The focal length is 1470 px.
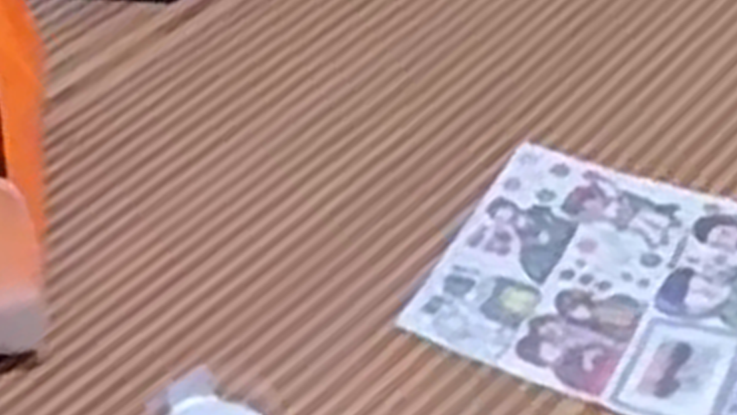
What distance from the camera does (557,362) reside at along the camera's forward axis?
477 millimetres

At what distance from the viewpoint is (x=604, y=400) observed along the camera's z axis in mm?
464

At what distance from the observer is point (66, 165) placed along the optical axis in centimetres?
55.6

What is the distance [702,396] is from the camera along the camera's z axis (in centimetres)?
46.0

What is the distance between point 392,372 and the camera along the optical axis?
0.476m

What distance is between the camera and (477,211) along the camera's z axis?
526 mm

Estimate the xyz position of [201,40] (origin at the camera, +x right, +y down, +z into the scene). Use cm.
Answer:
(-7.0, -7.0, 61.7)

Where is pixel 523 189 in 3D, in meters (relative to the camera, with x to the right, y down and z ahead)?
(0.055, -0.006, 0.531)

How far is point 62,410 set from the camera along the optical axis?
1.514 feet

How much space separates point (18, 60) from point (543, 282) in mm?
198

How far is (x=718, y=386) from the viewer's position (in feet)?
1.512

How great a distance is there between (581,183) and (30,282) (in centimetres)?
20.1

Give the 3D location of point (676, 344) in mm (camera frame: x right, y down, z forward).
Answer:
(97, 43, 476)

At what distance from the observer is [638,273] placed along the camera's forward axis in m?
0.503
